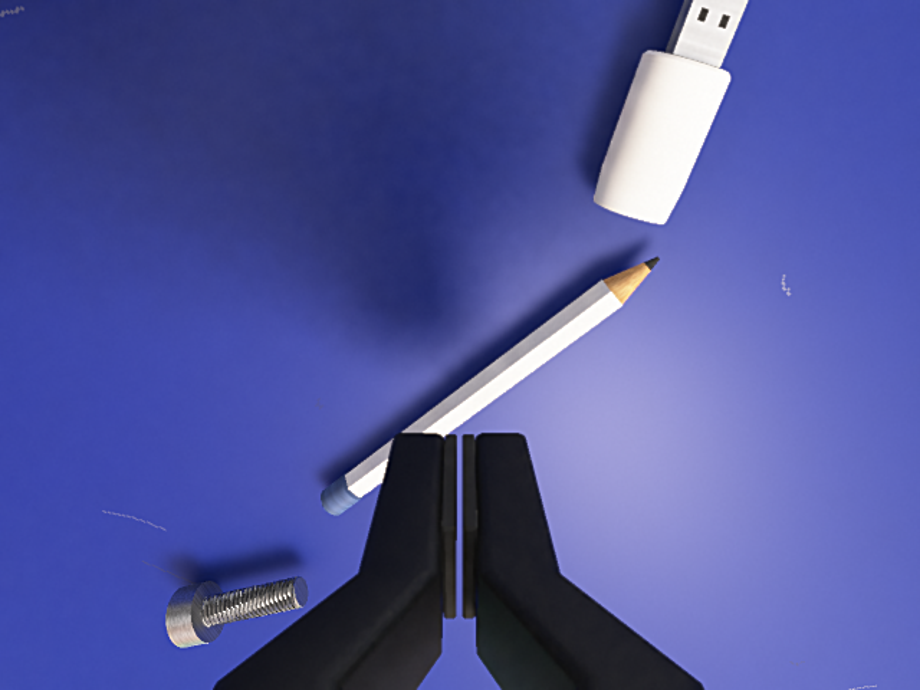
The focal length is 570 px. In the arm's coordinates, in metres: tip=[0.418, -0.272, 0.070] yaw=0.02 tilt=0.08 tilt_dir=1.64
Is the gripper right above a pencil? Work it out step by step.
Pencil: pixel (495, 378)
Spot straight below the gripper: (460, 404)
Gap right in the image: about 0.007 m
Gap up in the image: about 0.006 m
Image right, in the arm's axes = (cos(yaw), sin(yaw)) = (cos(0.02), sin(0.02)) = (1.000, 0.020)
Image up, in the arm's axes = (-sin(yaw), cos(yaw)) = (-0.020, 1.000)
Move = gap right * image right + gap up * image up = 0.007 * (1.000, 0.020) + 0.006 * (-0.020, 1.000) = (0.007, 0.006) m
Goal = tip + move = (0.418, -0.272) + (0.007, 0.006) = (0.425, -0.266) m
Length of the move = sqrt(0.007^2 + 0.006^2) = 0.009 m
Lined up (within 0.02 m)? 0.009 < 0.02, so yes
